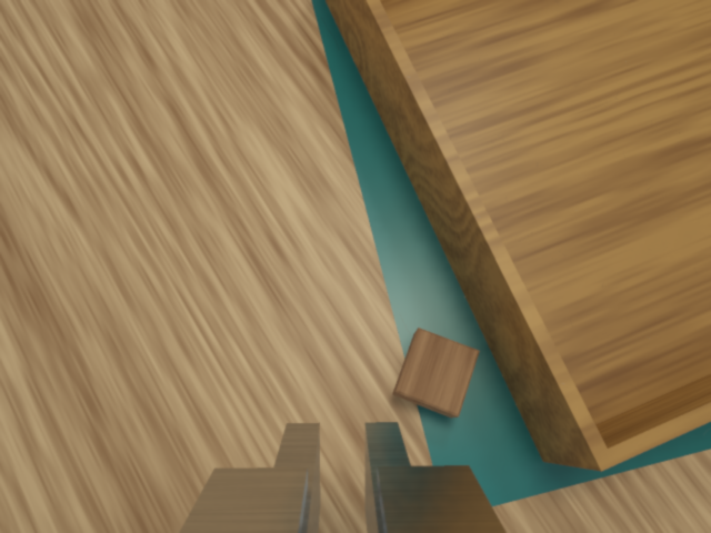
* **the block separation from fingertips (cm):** 8.6
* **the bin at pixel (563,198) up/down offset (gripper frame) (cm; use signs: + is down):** -8.3
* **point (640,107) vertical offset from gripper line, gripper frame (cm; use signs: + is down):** -13.2
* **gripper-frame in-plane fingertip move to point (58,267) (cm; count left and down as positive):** [+13.7, -4.9]
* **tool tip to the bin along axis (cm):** 12.0
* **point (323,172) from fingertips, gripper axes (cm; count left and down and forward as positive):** [+0.9, -9.6, +13.0]
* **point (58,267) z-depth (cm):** 25.7
